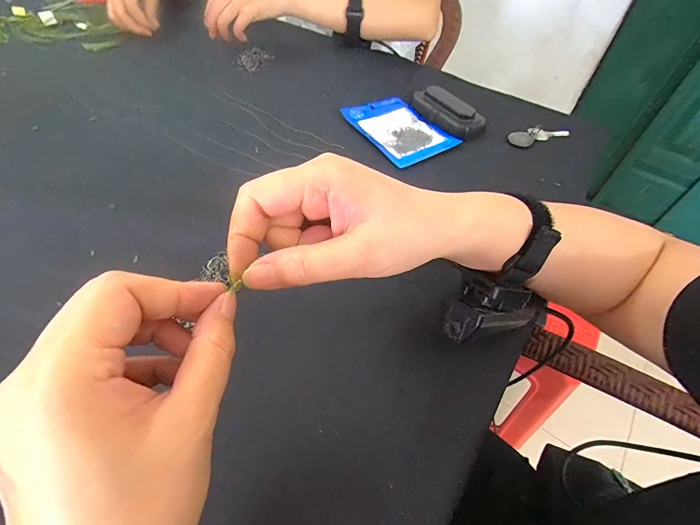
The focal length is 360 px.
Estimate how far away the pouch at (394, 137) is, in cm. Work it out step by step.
Endpoints: (340, 109), (462, 142)
Actual size ≈ 16.5 cm
Size in pixels = √((462 - 340)² + (142 - 109)²) = 126 px
Distance = focal length · actual size / size in pixels = 360 · 16.5 / 126 = 47.1 cm
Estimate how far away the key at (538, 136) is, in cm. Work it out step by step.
Endpoints: (509, 144), (567, 130)
Actual size ≈ 7.8 cm
Size in pixels = √((567 - 509)² + (144 - 130)²) = 60 px
Distance = focal length · actual size / size in pixels = 360 · 7.8 / 60 = 46.8 cm
